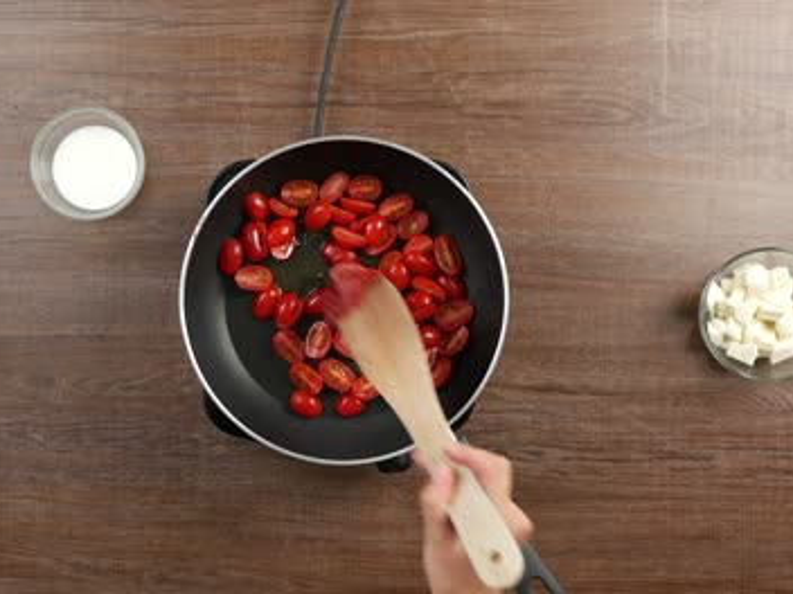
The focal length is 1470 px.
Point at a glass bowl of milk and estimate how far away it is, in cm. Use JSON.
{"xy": [88, 163], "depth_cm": 130.5}
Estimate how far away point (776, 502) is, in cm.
130.3
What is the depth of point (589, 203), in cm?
129.9
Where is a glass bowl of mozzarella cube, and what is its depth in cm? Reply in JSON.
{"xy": [767, 316], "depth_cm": 126.5}
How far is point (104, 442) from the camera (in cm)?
131.5
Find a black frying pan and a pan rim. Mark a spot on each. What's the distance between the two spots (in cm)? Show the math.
Black frying pan: pixel (248, 338), depth ~ 127.9 cm
Pan rim: pixel (219, 201), depth ~ 121.4 cm
Difference across the image ~ 11.7 cm
Depth difference = 127.9 - 121.4 = 6.5 cm
Straight-line distance = sqrt(difference across the image**2 + depth difference**2) = sqrt(11.7**2 + 6.5**2) = 13.4 cm
